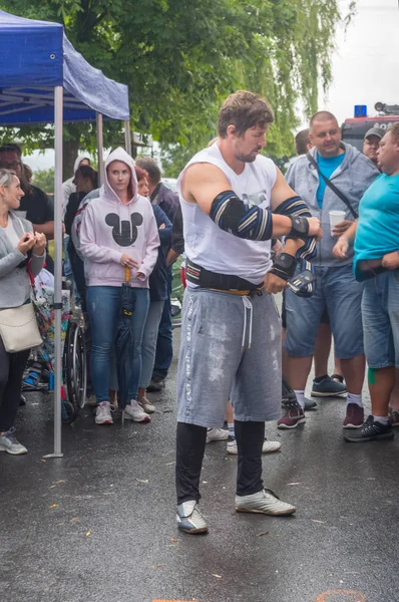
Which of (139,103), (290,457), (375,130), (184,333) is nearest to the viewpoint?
(184,333)

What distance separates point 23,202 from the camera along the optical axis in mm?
8312

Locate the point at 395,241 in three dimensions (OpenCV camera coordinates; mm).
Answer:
(1291, -393, 6852)

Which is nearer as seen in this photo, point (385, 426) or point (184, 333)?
point (184, 333)

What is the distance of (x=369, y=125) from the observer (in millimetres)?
13797

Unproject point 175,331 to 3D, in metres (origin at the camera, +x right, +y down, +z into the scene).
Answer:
(-0.31, 0.41, 13.89)

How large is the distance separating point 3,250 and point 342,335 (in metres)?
2.47

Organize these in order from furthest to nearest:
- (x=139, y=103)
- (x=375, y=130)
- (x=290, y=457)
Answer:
(x=139, y=103) > (x=375, y=130) > (x=290, y=457)

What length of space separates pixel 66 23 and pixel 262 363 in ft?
43.4

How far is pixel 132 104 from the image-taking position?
57.6ft

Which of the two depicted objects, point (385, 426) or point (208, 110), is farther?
point (208, 110)

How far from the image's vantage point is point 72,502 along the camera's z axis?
18.9ft

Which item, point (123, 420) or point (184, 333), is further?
point (123, 420)

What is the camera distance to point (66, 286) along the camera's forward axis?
7930 millimetres

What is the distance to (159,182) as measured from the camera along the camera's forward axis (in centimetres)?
912

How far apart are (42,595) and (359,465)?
2.74 m

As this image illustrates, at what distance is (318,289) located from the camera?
7520 millimetres

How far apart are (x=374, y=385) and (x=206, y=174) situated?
9.06ft

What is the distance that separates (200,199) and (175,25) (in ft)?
41.1

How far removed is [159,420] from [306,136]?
3.08 meters

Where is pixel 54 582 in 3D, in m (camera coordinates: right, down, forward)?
(-0.63, 1.22, 4.50)

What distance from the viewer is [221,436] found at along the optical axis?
23.7 feet

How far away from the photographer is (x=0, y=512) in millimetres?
5590
